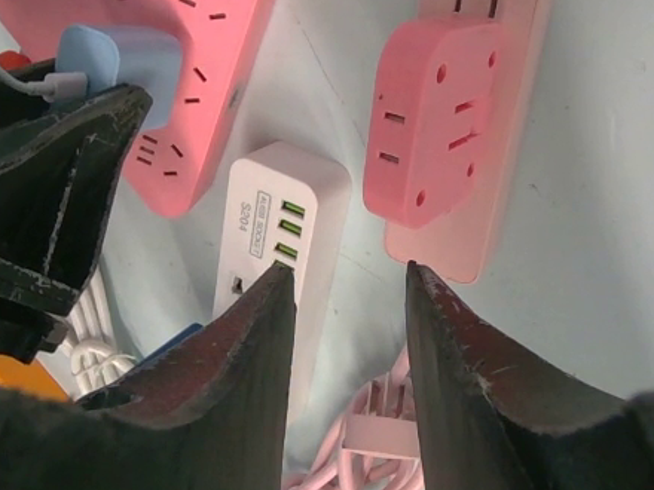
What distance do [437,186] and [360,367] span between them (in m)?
0.16

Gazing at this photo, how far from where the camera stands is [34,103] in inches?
9.10

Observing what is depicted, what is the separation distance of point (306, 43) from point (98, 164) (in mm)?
112

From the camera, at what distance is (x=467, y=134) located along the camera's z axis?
0.21 meters

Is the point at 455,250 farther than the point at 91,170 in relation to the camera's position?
Yes

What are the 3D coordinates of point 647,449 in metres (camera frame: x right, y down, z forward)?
(0.017, 0.011, 0.034)

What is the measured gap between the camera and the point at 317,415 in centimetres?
37.0

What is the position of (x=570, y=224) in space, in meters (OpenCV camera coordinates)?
(0.099, -0.008, 0.256)

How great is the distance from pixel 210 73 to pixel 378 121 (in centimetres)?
12.0

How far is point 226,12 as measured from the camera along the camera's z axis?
26.6cm

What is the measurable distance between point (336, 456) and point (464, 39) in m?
0.24

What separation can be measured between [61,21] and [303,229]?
143 mm

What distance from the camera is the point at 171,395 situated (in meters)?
0.08

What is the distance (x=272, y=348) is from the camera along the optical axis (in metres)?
0.10

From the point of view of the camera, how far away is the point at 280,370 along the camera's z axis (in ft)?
0.36

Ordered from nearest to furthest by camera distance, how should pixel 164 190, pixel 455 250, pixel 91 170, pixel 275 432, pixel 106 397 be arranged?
1. pixel 106 397
2. pixel 275 432
3. pixel 91 170
4. pixel 455 250
5. pixel 164 190

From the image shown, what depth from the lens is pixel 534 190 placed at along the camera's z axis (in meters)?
0.26

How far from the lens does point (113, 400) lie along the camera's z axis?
75 millimetres

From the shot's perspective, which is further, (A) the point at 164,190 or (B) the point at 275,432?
(A) the point at 164,190

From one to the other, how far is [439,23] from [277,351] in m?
0.12

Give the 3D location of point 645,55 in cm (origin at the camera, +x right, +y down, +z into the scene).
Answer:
(11.4, -6.8, 21.9)

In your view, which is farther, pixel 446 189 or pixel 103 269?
pixel 103 269

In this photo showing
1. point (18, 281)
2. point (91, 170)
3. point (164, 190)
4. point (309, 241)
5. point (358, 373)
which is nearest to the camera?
point (18, 281)
